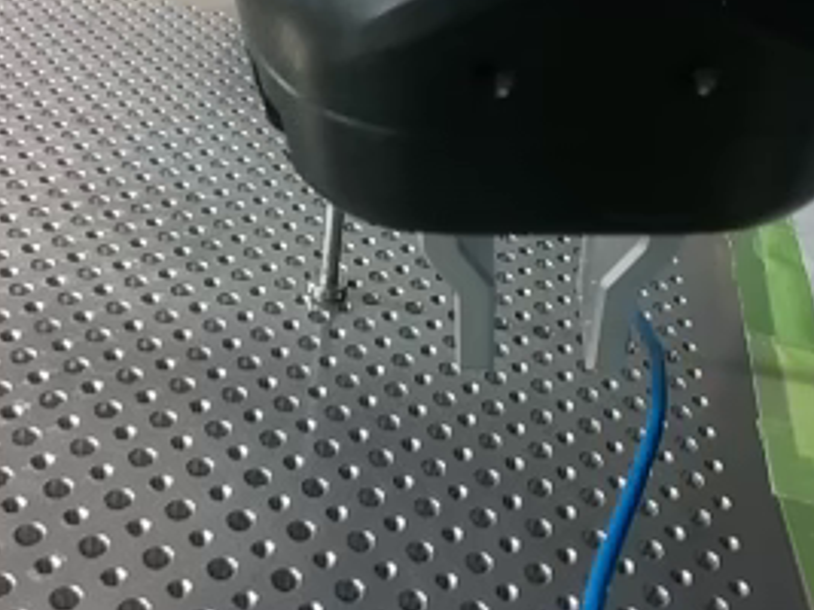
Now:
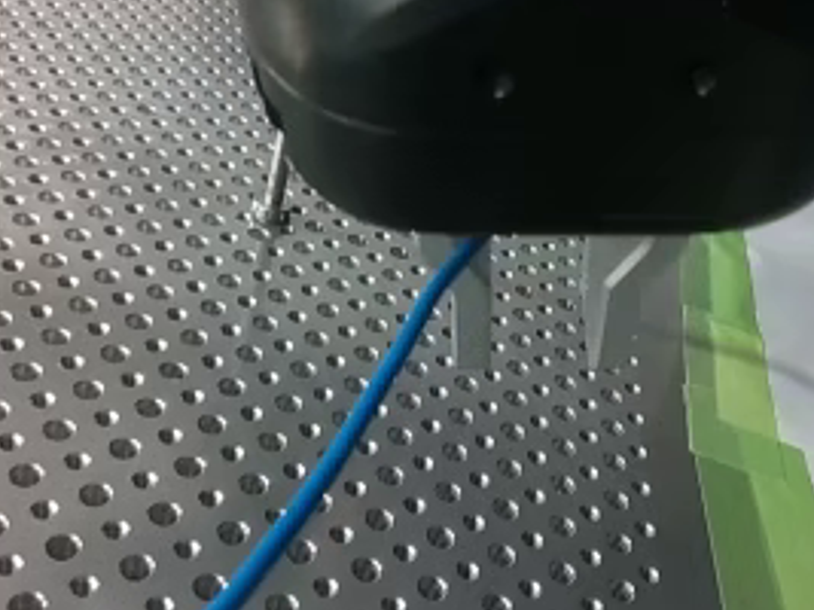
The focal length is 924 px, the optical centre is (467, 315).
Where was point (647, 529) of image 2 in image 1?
[741, 585]
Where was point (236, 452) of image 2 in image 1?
[328, 557]
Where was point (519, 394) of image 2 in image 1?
[595, 455]
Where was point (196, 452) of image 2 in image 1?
[290, 563]
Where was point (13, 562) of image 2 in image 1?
out of view
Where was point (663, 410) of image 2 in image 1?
[740, 451]
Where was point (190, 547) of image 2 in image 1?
out of view
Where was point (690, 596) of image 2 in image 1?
out of view
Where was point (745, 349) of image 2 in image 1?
out of view
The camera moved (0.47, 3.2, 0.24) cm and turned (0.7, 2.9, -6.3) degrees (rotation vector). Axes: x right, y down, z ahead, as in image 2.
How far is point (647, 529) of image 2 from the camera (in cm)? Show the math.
Same point in image 1: (741, 585)
Lens distortion: small
Without the rotation = (741, 585) rotated by (-0.7, -2.9, 6.3) degrees = (660, 619)
Parallax in y = 619 − 529 = 90 px
Pixels from centre = 619 − 315 = 304 px
Depth = (focal length × move down − pixels from centre × move ahead) ÷ parallax = (924 × 3.2 − 304 × 0.24) ÷ 90 = (2956.8 − 72.96) ÷ 90 = 2883.84 ÷ 90 = 32.0 cm
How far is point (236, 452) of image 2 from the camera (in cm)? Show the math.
Same point in image 1: (328, 557)
Lens distortion: small
Without the rotation = (328, 557) rotated by (-0.7, -2.9, 6.3) degrees = (253, 552)
Parallax in y = 552 − 452 = 100 px
Pixels from centre = 552 − 315 = 237 px
Depth = (focal length × move down − pixels from centre × move ahead) ÷ parallax = (924 × 3.2 − 237 × 0.24) ÷ 100 = (2956.8 − 56.88) ÷ 100 = 2899.92 ÷ 100 = 29.0 cm
